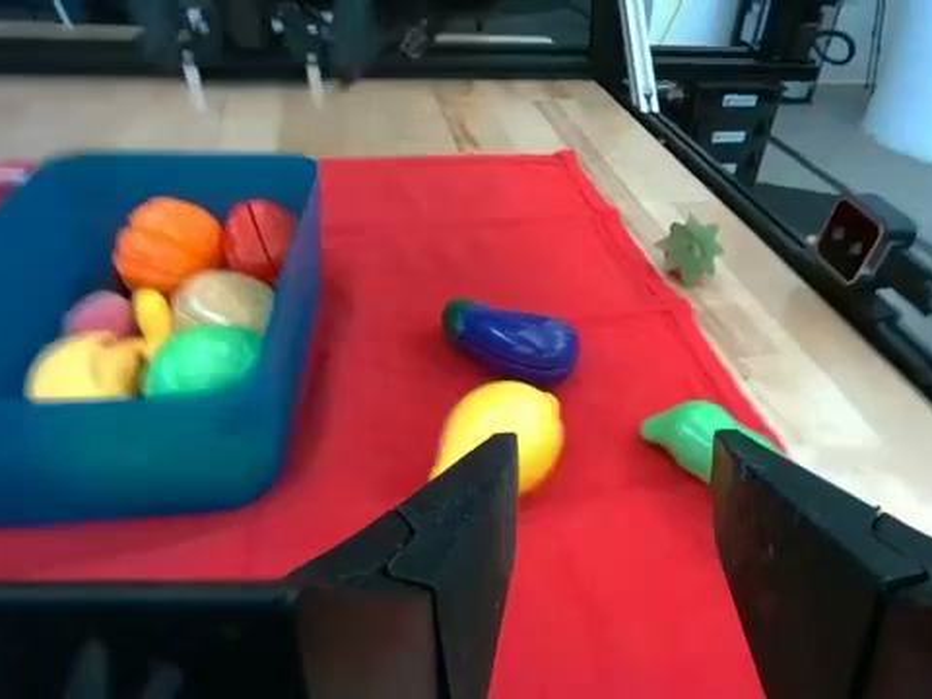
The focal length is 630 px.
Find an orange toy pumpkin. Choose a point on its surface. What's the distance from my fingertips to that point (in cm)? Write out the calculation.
Where the fingertips would meet: pixel (615, 466), depth: about 11.0 cm
Orange toy pumpkin: pixel (169, 239), depth: about 29.6 cm
Forward = object depth - fingertip depth = 29.6 - 11.0 = 18.6 cm
Right of the fingertips: about -19.4 cm
Down from the fingertips: about -7.5 cm
Straight-line distance = sqrt(forward^2 + right^2 + down^2) = sqrt(18.6^2 + (-19.4)^2 + (-7.5)^2) = 27.9 cm
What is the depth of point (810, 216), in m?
2.44
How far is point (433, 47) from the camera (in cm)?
67.1
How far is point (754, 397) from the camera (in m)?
0.31
